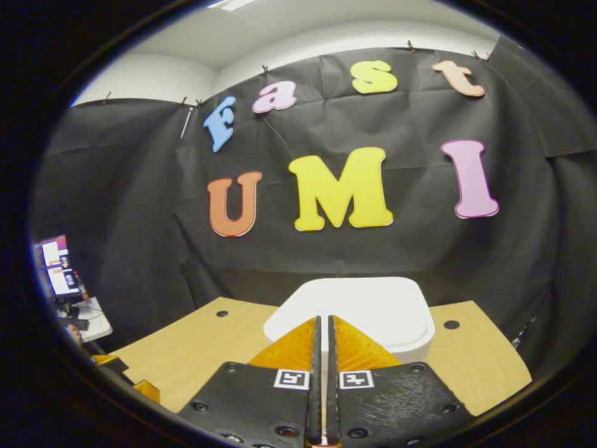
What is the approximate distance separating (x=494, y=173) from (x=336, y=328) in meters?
0.722

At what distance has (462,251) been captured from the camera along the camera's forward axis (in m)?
0.481

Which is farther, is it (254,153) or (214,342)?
(254,153)

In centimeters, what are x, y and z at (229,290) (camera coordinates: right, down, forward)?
(-36.2, 37.4, 91.5)

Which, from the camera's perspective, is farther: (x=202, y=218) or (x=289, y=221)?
(x=202, y=218)

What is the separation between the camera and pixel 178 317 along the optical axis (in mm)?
888

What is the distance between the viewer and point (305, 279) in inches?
28.73

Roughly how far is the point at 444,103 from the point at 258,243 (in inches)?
38.52

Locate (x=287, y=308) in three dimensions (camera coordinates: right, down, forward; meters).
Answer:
(-0.018, 0.131, 0.251)

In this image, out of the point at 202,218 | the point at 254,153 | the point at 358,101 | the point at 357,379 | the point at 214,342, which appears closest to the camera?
the point at 357,379

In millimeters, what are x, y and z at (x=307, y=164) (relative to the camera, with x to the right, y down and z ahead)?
(28, -249, 707)

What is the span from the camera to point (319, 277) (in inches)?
27.77

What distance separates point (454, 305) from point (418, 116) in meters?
0.817

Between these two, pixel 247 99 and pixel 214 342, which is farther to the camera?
pixel 247 99

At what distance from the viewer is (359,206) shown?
636mm

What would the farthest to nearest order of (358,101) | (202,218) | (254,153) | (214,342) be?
(202,218), (254,153), (358,101), (214,342)

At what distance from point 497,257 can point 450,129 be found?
21.43 inches

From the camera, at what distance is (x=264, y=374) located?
0.208 ft

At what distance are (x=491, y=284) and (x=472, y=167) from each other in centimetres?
49.1

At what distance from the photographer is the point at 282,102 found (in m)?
0.750

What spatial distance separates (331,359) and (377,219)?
591mm

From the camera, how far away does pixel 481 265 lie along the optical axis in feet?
1.484

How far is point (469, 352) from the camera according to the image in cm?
25.5
